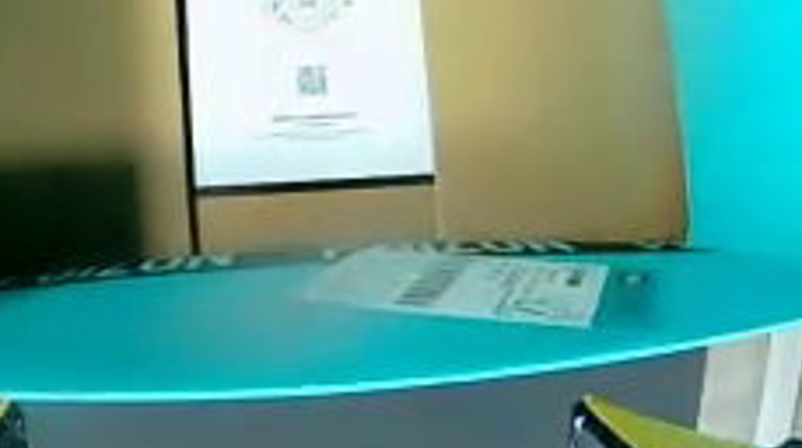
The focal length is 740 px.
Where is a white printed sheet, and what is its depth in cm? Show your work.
Pixel: (302, 26)
Endpoints: (185, 27), (422, 13)
Size in pixels = √((422 - 185)² + (27 - 13)²) = 237 px
Actual size ≈ 11.4 cm
Distance = focal length × actual size / size in pixels = 740 × 11.4 / 237 = 35.6 cm
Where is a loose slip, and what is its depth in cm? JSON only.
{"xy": [460, 281], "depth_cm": 26.8}
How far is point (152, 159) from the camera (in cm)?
34.7
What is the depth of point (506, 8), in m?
0.35
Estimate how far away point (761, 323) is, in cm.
19.6
